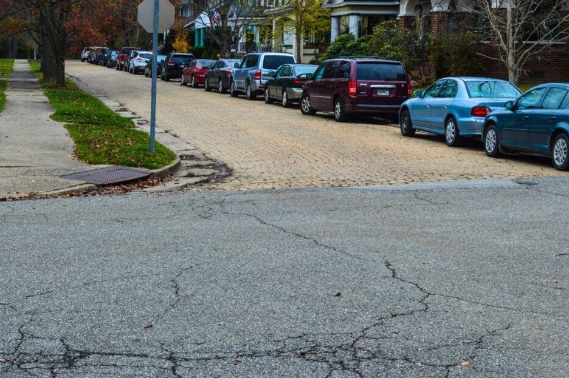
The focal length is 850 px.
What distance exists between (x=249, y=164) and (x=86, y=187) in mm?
3667

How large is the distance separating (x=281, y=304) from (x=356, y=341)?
96 centimetres

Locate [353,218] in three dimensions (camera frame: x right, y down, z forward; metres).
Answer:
(0.81, 0.34, 9.99)

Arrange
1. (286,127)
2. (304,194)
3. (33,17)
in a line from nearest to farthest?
(304,194), (286,127), (33,17)

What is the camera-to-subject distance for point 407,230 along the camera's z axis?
922 cm

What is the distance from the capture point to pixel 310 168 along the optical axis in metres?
14.4

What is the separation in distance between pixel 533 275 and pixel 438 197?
172 inches

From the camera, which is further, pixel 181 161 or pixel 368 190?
pixel 181 161

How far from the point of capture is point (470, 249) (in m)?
8.22

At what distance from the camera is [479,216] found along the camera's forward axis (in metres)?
10.1

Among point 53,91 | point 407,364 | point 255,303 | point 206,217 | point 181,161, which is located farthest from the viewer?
point 53,91

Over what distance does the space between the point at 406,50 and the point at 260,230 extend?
84.9 feet

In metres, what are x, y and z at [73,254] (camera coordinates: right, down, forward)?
(-1.95, 0.60, 7.84)

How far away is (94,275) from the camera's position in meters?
7.04

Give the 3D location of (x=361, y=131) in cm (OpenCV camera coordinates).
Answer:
(191, -142, 2107)

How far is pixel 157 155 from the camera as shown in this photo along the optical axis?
15.2 m

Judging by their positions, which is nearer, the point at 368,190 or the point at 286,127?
the point at 368,190

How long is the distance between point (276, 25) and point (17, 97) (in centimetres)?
2783

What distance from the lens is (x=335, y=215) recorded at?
1013cm

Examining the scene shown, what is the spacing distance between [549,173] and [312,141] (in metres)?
6.08

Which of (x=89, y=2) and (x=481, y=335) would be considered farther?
(x=89, y=2)

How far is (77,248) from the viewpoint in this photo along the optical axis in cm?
809

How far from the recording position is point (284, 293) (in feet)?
21.4
